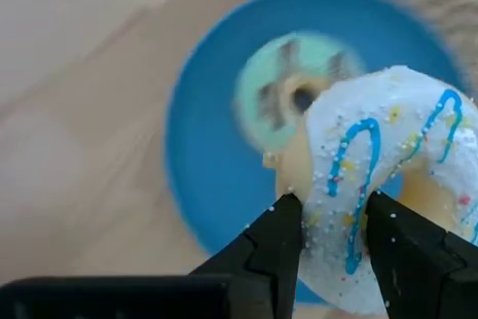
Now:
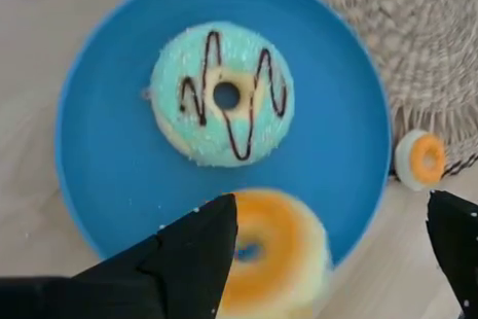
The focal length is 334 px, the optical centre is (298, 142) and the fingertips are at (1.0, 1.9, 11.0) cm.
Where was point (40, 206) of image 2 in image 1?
[155, 201]
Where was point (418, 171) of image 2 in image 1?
out of view
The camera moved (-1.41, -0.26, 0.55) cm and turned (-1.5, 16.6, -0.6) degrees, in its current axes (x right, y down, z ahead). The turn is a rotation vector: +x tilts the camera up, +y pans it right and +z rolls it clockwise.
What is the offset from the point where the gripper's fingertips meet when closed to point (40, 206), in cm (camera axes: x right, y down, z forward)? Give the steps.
Match in image 1: (155, 201)
Lens distortion: small, but the shift is too small to rely on once the turn is undone
Depth by eye ≈ 17.4 cm
Right of the camera ≈ -13.7 cm
Down from the camera ≈ 3.3 cm
From the fingertips = (right, down, depth) - fingertips = (-13.7, 3.3, 17.4) - (1.0, 1.9, 11.0) = (-14.7, 1.4, 6.4) cm
Would the fingertips close on that exact spot? no
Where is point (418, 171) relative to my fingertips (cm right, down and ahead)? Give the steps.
Match in image 1: out of view, so can't triangulate
Depth by eye ≈ 27.0 cm
Right of the camera = (x - centre x) · depth / focal length = (418 - 298) · 27.0 / 334 = 9.7 cm
Down from the camera = (y - centre y) · depth / focal length = (171 - 142) · 27.0 / 334 = 2.3 cm
From the fingertips = (right, down, depth) - fingertips = (9.7, 2.3, 27.0) - (1.0, 1.9, 11.0) = (8.7, 0.4, 16.0) cm
Would the fingertips close on that exact spot? no
